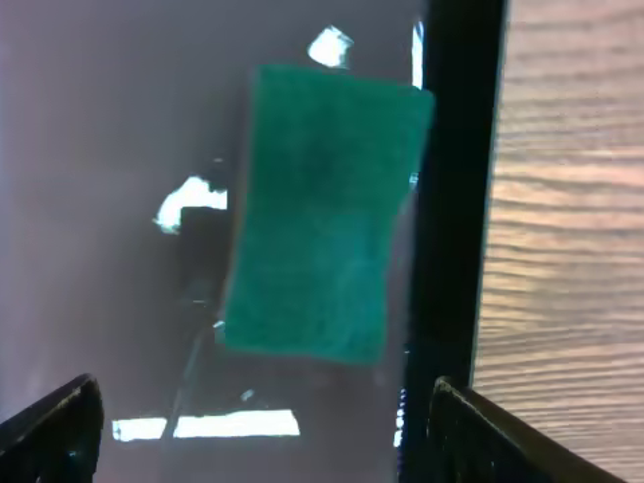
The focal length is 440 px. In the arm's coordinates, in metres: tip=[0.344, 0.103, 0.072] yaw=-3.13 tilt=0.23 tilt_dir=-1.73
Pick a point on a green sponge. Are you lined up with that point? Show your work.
Green sponge: at (341, 125)
Spot straight below the gripper: (258, 317)
Gap right in the picture ≈ 0.025 m
Gap up in the picture ≈ 0.061 m
Picture right, in the arm's axes = (cos(yaw), sin(yaw)) = (cos(-3.13), sin(-3.13)) = (-1.000, -0.012)
Picture up, in the arm's axes = (-sin(yaw), cos(yaw)) = (0.012, -1.000)
Move = gap right × picture right + gap up × picture up = 0.025 × (-1.000, -0.012) + 0.061 × (0.012, -1.000) = (-0.024, -0.061) m
Target = tip + move = (0.344, 0.103) + (-0.024, -0.061) = (0.320, 0.042) m
Length of the move = √((-0.024)² + (-0.061)²) = 0.066 m
Lined up (within 0.02 m)? 0.066 ≥ 0.02, so no
